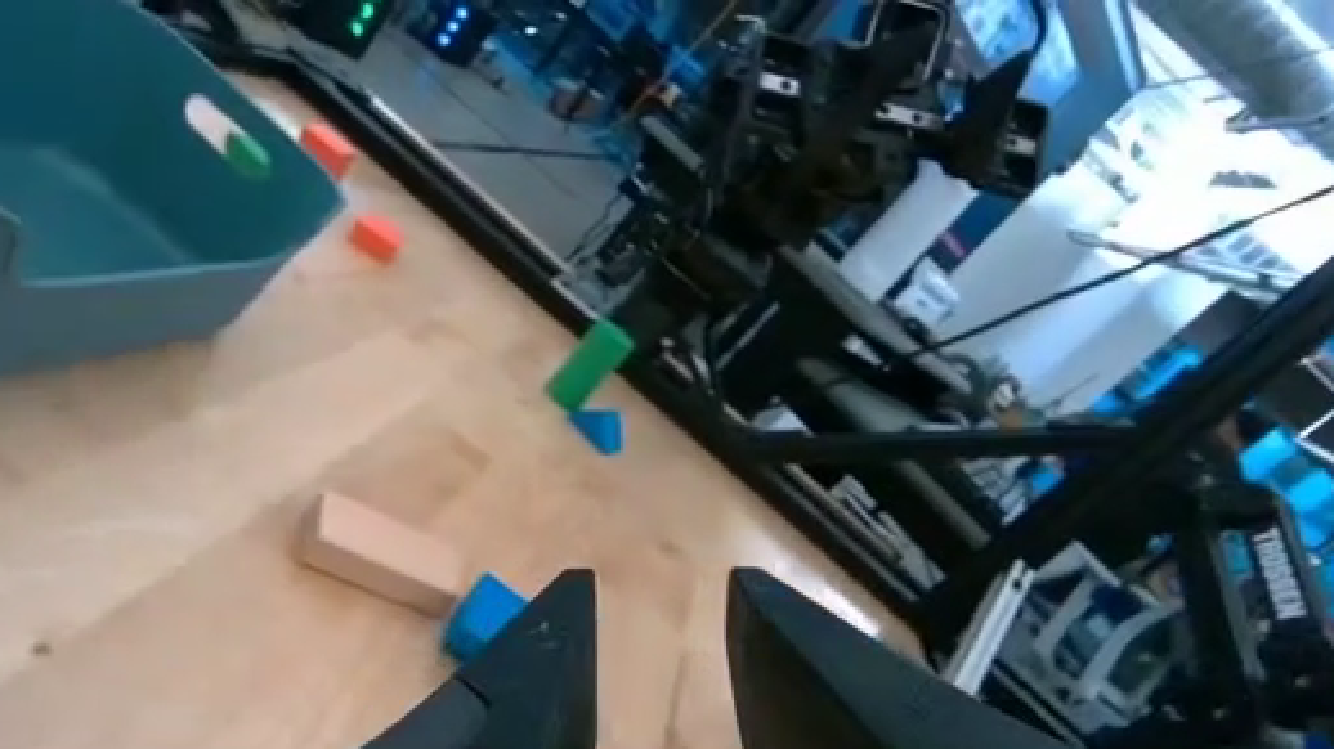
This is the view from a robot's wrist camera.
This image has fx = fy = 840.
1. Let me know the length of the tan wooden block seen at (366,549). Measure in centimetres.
~6.4 cm
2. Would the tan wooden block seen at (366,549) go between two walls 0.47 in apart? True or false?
False
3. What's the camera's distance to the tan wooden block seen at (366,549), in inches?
~12.1 in
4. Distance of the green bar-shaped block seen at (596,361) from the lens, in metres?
~0.562 m
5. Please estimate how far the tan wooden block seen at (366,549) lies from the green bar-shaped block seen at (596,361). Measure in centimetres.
~29.0 cm
